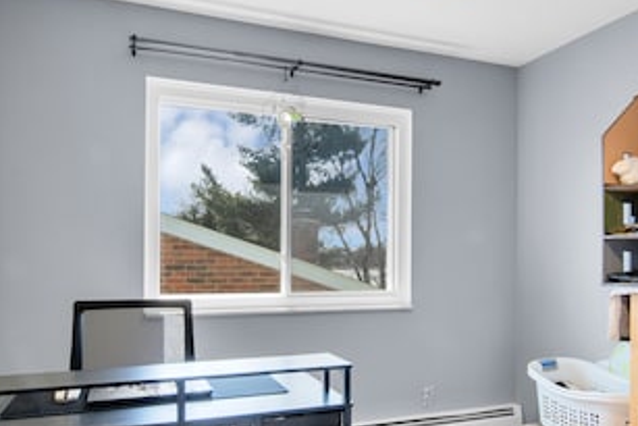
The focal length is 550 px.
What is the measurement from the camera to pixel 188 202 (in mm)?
3185

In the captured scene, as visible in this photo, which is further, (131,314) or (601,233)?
(601,233)

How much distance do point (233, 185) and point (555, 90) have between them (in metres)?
2.14

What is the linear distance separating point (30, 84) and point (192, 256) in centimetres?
117

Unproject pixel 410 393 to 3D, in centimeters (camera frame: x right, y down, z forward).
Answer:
(59, 117, 344)

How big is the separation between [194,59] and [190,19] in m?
0.21

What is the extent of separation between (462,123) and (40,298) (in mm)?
2752

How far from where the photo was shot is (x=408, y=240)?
3.55 meters

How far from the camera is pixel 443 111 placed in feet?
12.2

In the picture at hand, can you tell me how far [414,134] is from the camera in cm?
363

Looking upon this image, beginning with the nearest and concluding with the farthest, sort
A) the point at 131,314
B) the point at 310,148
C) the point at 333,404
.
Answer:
the point at 333,404 < the point at 131,314 < the point at 310,148

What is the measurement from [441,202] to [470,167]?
34cm

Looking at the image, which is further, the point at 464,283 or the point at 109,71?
the point at 464,283

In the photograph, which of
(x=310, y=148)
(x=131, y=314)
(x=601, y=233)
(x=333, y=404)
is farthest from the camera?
(x=310, y=148)

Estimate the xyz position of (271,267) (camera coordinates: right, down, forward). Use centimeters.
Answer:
(-28, 34, 332)

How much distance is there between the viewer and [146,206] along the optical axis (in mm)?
3018

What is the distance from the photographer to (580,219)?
3.32m

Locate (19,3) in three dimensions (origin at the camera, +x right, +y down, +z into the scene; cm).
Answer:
(-147, -102, 289)

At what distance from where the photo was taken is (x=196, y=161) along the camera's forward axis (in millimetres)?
3223

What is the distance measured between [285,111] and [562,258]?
1.95 m

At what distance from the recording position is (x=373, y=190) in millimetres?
3608

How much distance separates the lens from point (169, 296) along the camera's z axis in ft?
10.00

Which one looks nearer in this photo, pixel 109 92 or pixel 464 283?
pixel 109 92
